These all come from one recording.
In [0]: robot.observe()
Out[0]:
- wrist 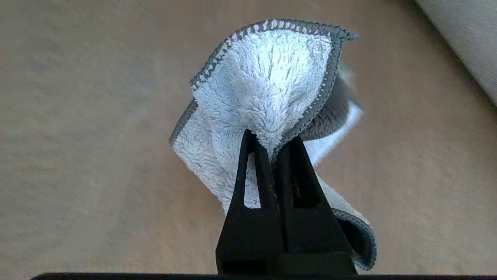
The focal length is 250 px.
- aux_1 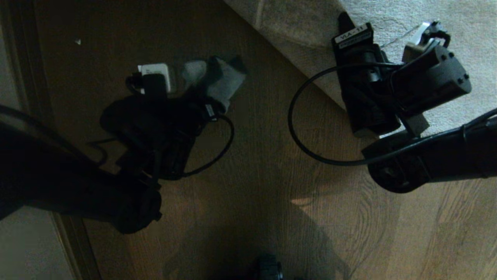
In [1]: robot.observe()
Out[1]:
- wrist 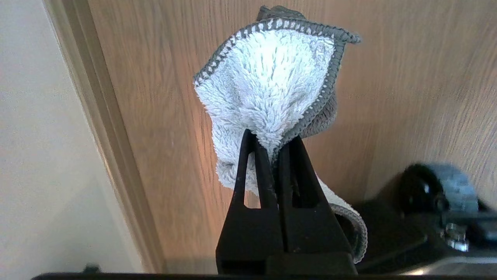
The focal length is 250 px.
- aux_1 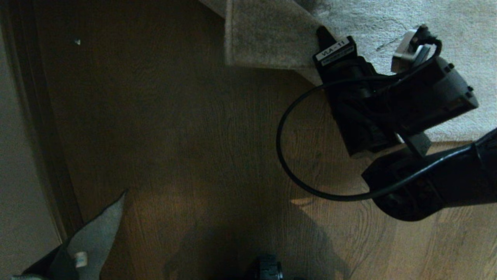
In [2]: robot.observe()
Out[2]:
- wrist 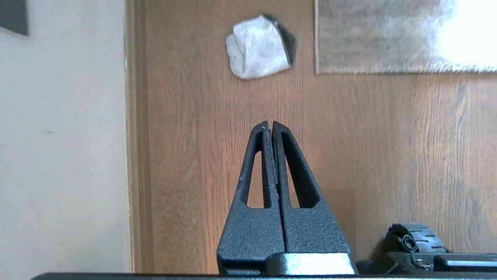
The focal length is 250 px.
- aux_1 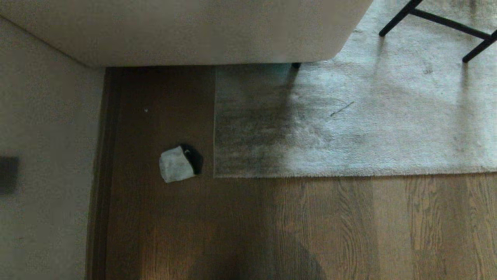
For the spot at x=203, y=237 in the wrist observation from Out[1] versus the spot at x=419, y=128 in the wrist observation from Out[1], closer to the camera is the spot at x=419, y=128 in the wrist observation from Out[1].
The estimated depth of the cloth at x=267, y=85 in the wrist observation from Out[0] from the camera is 91 mm.
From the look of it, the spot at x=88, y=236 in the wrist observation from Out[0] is 206 mm from the camera.
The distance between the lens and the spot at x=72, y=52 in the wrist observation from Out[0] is 193 mm.
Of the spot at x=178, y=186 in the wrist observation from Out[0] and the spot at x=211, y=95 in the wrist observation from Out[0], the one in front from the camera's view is the spot at x=211, y=95 in the wrist observation from Out[0].
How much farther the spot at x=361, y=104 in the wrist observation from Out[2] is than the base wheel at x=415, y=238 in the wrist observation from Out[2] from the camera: 97 mm.
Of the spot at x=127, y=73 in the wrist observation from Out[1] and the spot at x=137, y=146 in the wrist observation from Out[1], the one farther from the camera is the spot at x=137, y=146 in the wrist observation from Out[1].
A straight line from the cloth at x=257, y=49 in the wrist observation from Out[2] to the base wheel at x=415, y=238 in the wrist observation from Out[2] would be 504 mm long.
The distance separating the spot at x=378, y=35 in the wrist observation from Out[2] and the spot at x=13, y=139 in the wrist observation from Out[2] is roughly 677 mm.
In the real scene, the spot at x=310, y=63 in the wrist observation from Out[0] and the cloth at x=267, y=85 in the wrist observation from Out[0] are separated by 20 mm, point to point.
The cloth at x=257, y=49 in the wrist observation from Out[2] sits 552 mm from the camera.
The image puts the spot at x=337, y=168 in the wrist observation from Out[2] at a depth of 608 mm.
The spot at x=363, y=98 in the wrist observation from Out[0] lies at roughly 230 mm from the camera.
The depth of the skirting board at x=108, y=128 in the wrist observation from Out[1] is 436 mm.
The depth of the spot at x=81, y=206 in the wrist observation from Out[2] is 401 mm.
